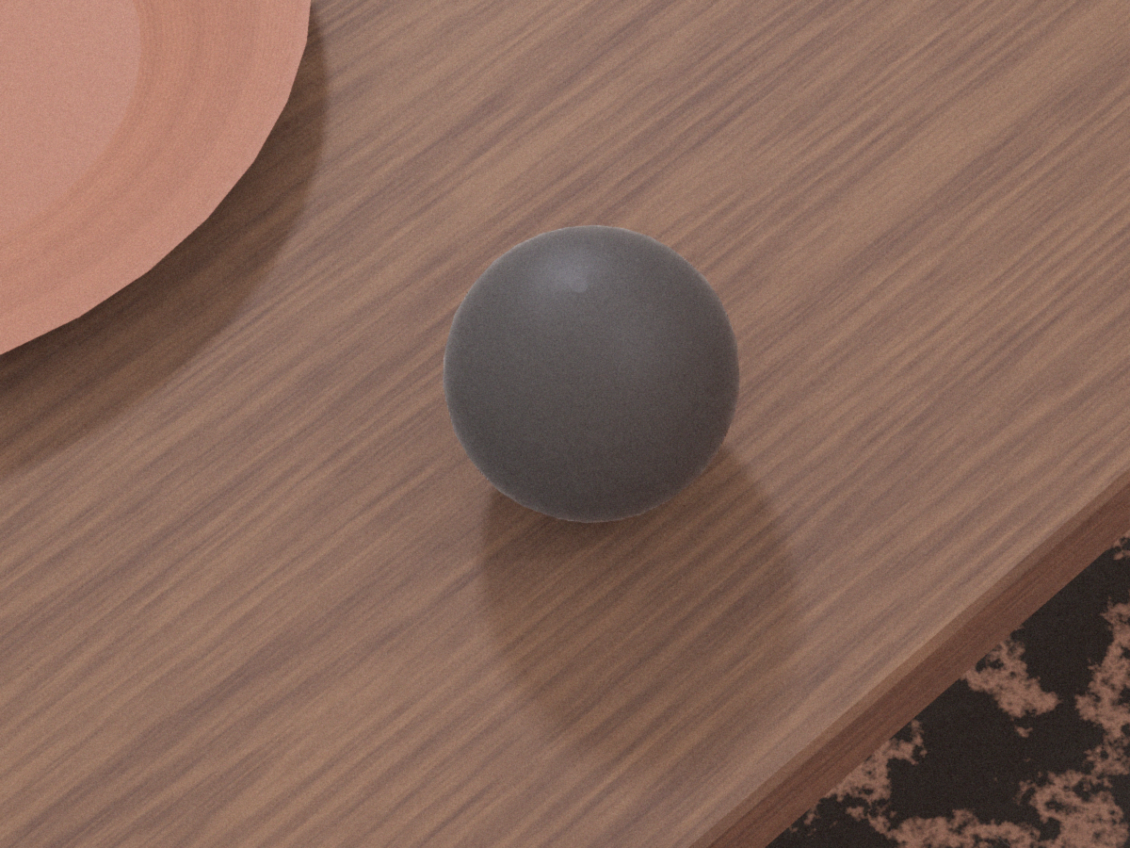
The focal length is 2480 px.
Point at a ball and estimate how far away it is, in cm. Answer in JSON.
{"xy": [591, 373], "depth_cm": 52.4}
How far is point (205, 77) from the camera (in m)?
0.645
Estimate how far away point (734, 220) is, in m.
0.620
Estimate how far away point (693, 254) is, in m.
0.615
